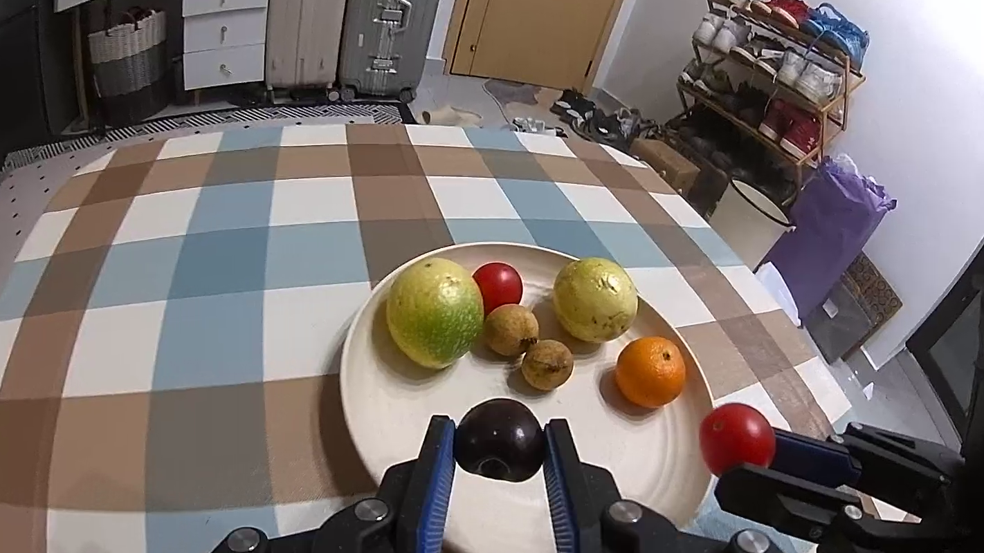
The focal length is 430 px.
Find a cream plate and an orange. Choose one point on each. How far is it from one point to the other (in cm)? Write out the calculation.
Cream plate: pixel (497, 525), depth ≈ 16.6 cm
Orange: pixel (650, 371), depth ≈ 21.3 cm
Offset across the image ≈ 10.1 cm
Depth offset = 21.3 − 16.6 = 4.7 cm
Total distance = √(offset across the image² + depth offset²) = √(10.1² + 4.7²) = 11.1 cm
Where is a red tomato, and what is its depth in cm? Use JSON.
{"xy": [735, 434], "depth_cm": 12.4}
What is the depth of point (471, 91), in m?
1.85
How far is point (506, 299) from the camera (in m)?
0.23
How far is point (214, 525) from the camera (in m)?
0.13
